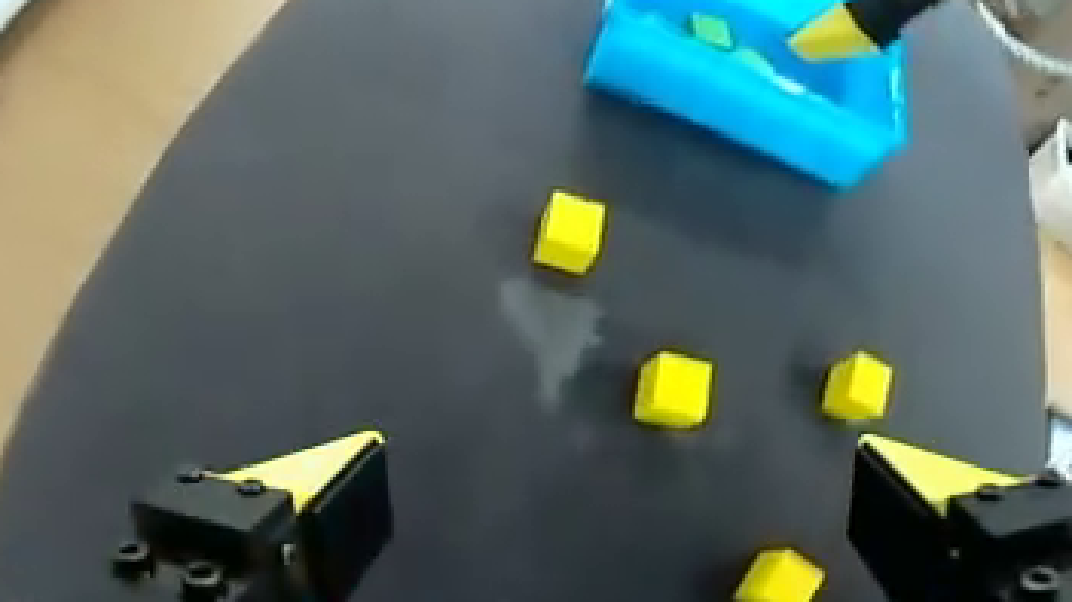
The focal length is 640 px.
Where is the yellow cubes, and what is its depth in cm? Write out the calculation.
Location: (673, 386)
Endpoints: (673, 352), (673, 429)
Apparent span = 429 - 352 = 77 px
Physical span ≈ 4.2 cm
Distance = focal length · physical span / apparent span = 640 · 4.2 / 77 = 34.9 cm
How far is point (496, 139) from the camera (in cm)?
40.0
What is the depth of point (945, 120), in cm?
58.2
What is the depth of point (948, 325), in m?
0.457
